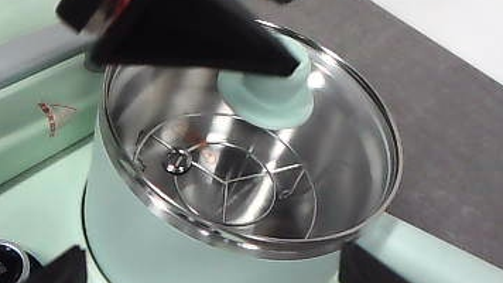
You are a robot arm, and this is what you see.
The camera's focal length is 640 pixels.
the lid at (250, 149) left-right offset (centimeters; use signs: + is left): -2.3
